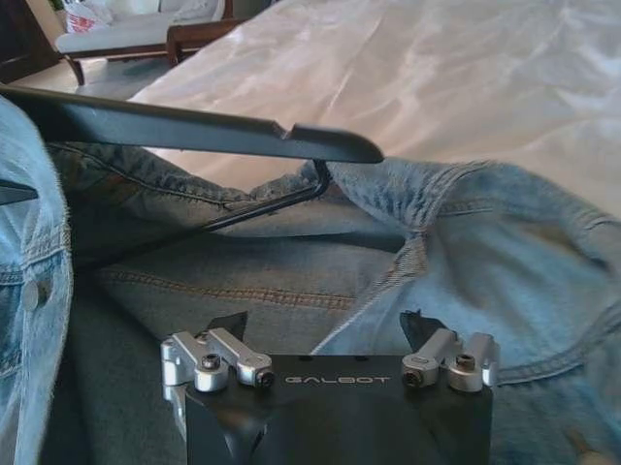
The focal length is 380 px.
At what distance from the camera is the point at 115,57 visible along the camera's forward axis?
3.15 meters

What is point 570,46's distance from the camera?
2.030 ft

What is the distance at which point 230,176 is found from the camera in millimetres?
457

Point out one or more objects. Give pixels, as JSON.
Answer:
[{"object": "denim", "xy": [466, 233]}]

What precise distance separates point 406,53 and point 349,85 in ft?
0.62

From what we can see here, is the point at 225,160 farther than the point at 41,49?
No

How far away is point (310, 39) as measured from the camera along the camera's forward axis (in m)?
0.86

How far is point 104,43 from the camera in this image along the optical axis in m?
3.05

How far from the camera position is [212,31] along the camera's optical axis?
4.929 feet

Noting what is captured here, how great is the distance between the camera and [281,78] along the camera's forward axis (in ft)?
2.26

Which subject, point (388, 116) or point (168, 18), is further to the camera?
point (168, 18)

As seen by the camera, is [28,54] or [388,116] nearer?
[388,116]

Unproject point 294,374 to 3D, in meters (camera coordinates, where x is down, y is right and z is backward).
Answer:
(0.045, -0.004, -0.122)

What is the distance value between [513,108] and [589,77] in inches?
5.95

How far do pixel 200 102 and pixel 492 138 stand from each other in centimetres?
46.9

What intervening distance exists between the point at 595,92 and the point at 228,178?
1.563 ft

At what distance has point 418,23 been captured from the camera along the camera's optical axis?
0.85 metres

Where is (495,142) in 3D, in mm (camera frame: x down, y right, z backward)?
(-104, 215, -429)
